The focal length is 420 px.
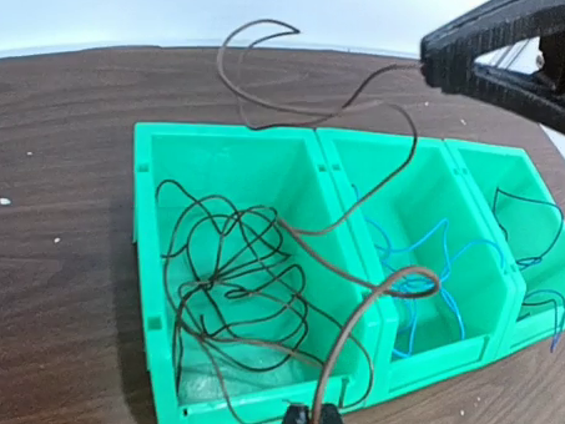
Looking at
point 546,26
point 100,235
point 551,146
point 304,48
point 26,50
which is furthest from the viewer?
point 551,146

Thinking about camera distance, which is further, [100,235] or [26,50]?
[26,50]

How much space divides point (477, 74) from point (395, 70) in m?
0.444

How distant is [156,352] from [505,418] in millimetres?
289

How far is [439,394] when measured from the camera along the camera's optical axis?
28.7 centimetres

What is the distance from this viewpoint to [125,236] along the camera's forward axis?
11.24 inches

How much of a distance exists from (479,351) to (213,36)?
42.1 cm

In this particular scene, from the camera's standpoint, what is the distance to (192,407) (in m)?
0.196

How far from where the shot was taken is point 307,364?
0.894ft

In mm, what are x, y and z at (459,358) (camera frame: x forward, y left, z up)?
(265, -123, -104)

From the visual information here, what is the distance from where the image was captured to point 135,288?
267 millimetres

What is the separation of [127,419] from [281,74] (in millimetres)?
366

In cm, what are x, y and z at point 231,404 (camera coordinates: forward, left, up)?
(20.1, 2.7, -9.9)

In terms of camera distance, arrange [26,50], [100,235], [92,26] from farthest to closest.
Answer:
[92,26], [26,50], [100,235]

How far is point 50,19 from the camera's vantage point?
1.180 ft

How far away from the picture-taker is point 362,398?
23.0 cm

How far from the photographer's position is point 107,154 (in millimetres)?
318

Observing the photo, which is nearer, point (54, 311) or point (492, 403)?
point (54, 311)

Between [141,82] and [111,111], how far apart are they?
0.048 meters

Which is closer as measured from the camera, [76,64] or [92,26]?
[76,64]

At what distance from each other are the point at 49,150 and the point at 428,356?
321mm

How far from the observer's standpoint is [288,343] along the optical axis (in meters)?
0.277

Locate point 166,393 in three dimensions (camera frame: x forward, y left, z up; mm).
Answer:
(182, 56, -85)
